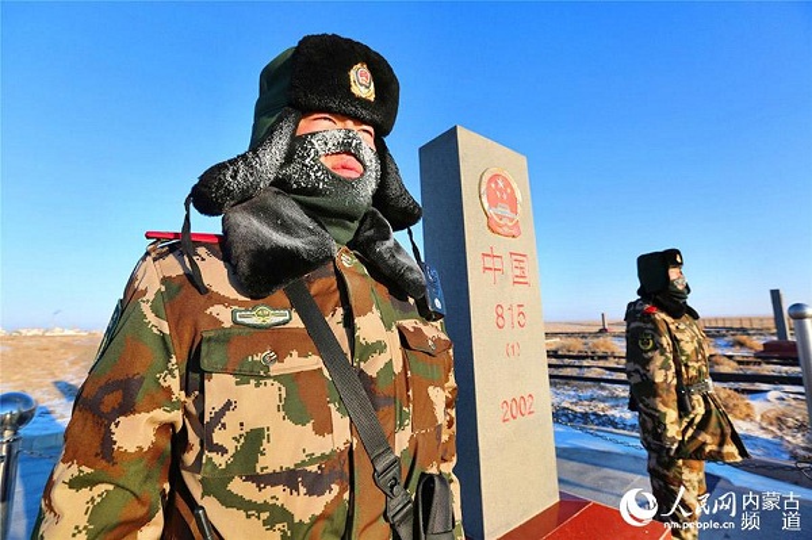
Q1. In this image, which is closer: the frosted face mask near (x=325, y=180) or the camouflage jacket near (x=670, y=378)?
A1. frosted face mask

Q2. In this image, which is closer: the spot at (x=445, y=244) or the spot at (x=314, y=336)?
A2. spot at (x=314, y=336)

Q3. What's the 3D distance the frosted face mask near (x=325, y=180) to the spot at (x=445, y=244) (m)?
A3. 0.686

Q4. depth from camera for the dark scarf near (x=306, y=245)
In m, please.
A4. 0.710

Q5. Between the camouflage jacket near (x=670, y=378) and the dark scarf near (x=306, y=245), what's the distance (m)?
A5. 1.434

